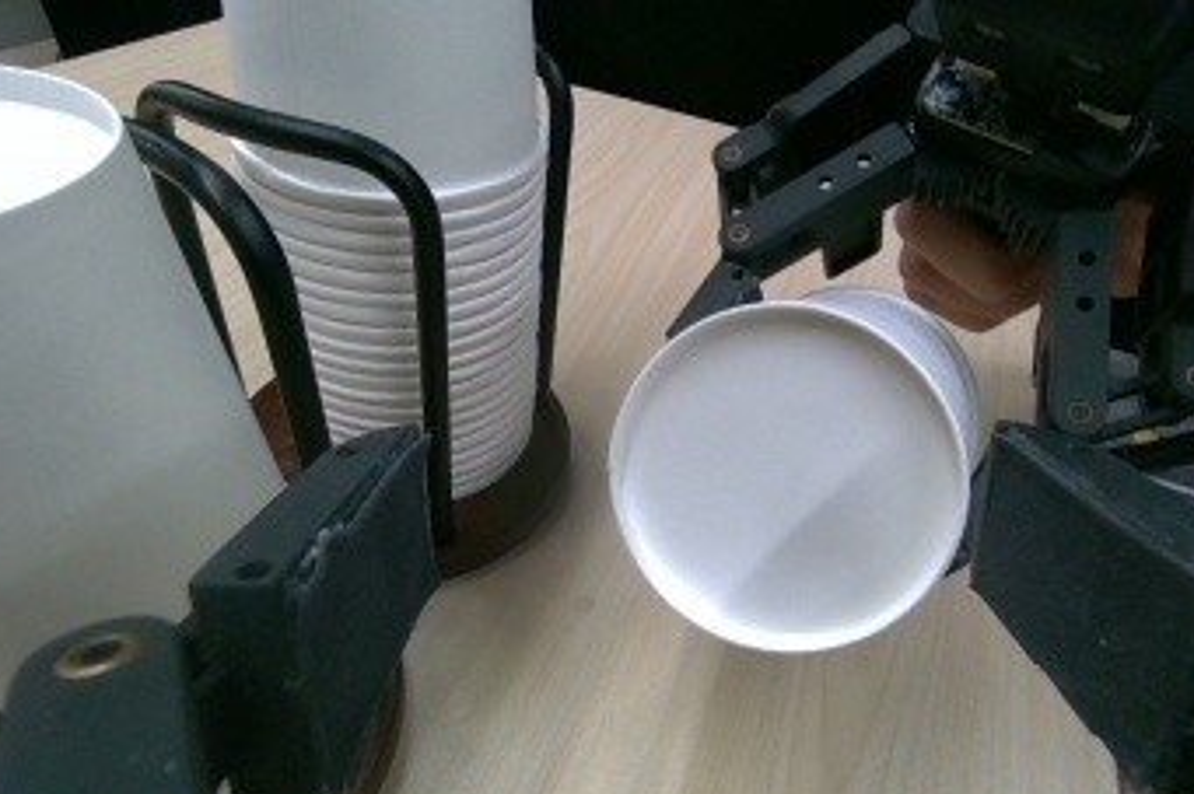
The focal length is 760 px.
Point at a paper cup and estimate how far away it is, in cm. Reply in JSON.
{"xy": [789, 477], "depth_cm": 11.7}
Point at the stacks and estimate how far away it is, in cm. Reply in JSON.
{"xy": [358, 278], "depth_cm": 17.2}
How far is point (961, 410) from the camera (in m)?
0.12
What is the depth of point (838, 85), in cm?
17.8
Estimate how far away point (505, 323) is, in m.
0.20
